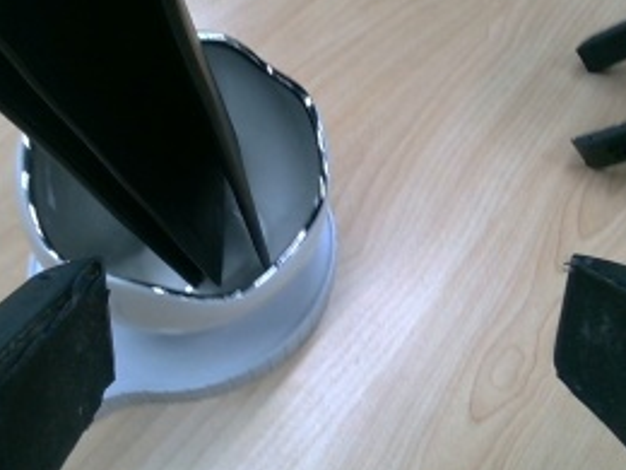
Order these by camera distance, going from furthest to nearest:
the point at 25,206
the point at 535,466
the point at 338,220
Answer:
1. the point at 338,220
2. the point at 535,466
3. the point at 25,206

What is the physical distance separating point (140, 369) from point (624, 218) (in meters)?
0.276

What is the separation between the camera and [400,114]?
35.6cm

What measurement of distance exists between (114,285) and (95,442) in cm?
9.9

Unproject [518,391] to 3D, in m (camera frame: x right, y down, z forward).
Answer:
(0.096, 0.074, 0.250)

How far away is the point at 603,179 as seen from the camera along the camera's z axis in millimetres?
323

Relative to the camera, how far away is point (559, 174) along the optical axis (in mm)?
326

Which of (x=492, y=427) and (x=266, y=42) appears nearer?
(x=492, y=427)

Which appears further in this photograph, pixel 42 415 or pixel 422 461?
pixel 422 461

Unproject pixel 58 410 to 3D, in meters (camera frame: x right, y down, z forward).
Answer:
(-0.037, 0.026, 0.073)

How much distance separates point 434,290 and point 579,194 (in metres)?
0.112

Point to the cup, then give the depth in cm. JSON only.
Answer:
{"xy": [302, 162], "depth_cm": 25.3}

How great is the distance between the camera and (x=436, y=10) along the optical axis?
421mm

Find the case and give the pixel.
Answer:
[92,95]

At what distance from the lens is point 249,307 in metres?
0.212

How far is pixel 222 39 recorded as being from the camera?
0.784ft

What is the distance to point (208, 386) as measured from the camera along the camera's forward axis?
0.240 metres

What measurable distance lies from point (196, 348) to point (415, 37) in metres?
0.288

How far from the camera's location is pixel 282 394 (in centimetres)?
24.9
